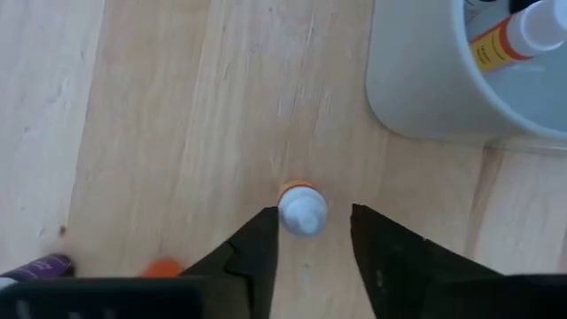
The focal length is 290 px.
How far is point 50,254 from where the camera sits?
0.430 feet

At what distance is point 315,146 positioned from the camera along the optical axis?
5.29 inches

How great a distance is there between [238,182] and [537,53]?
0.129m

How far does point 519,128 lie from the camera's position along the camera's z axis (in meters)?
0.061

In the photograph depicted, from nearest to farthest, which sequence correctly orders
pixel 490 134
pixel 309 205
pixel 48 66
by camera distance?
pixel 490 134
pixel 309 205
pixel 48 66

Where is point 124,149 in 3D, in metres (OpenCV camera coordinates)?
(-0.075, -0.006, 0.132)

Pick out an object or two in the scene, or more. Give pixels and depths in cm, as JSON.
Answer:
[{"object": "small food coloring vial", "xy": [302, 213], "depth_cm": 9.3}]

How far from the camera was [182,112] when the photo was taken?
13.2 centimetres

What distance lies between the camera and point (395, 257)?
0.070m

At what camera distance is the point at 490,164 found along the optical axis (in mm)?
137

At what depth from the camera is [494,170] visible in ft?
0.448

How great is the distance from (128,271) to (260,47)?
121 mm

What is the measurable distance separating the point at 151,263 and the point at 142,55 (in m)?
0.097

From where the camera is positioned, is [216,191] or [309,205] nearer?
[309,205]

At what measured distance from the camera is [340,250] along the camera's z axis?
0.445ft

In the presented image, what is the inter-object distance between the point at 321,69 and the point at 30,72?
0.438 feet

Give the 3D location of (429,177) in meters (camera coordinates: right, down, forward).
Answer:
(0.068, 0.007, 0.136)
